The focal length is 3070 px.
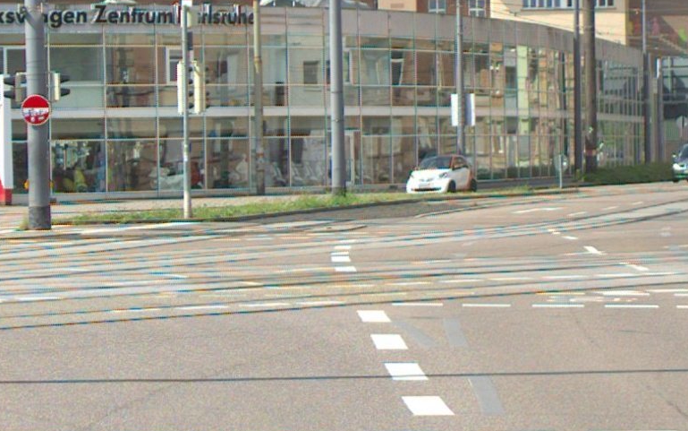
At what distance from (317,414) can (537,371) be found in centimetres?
406

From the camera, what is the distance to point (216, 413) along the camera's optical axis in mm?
19301

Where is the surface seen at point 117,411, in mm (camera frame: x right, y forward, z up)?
(-1429, 19296, -1230)

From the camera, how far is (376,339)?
2589cm

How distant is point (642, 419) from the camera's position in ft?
62.5

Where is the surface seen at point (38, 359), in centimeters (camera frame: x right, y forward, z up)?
(-234, 2345, -110)

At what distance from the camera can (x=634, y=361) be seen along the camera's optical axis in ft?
78.2

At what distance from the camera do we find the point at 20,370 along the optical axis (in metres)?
22.6

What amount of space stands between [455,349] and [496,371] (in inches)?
78.9

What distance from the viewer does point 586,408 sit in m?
19.7

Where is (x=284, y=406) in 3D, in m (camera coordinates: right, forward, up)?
(-0.38, 19.74, -1.22)

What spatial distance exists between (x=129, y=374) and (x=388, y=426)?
430 centimetres

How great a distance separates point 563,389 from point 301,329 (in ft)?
19.5

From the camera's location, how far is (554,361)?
23836mm

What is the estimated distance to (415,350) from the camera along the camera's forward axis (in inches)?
977

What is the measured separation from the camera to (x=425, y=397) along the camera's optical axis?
2066cm

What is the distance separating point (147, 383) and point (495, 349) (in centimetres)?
426
